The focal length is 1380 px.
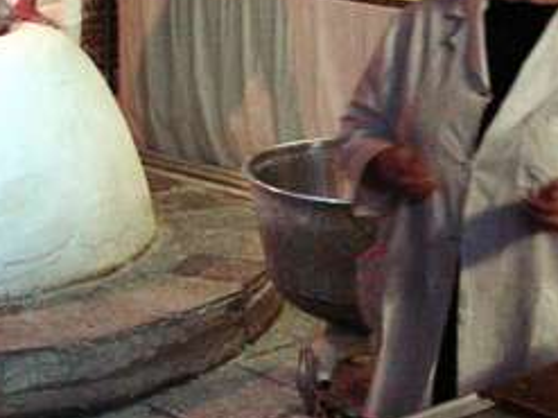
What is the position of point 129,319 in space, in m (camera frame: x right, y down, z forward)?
(-0.55, 0.41, 5.15)

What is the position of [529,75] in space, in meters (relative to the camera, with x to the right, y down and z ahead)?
(0.55, -0.29, 3.02)

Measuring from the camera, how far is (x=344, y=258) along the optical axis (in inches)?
207

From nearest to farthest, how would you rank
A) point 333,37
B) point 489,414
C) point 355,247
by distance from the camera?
point 489,414 < point 355,247 < point 333,37

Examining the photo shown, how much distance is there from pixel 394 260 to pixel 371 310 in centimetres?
23

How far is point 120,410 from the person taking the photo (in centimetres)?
513

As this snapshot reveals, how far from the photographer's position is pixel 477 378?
3155mm

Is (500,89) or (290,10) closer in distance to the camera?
(500,89)

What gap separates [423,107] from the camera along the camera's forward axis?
313 cm

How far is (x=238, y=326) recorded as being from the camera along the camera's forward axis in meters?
5.66

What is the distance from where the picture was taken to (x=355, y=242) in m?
5.17

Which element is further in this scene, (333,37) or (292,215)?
(333,37)

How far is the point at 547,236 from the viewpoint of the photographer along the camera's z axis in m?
3.06

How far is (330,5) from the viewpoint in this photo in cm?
810

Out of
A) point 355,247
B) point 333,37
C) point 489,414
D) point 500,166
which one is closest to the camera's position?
point 489,414

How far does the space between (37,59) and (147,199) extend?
3.01ft

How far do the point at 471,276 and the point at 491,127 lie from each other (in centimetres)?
34

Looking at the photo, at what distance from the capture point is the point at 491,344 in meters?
3.13

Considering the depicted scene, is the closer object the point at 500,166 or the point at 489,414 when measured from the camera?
the point at 489,414

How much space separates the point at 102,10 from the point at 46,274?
197 inches

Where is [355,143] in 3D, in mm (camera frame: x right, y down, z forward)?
(177, -151, 3172)

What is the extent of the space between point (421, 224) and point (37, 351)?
82.9 inches

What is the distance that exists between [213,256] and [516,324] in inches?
118
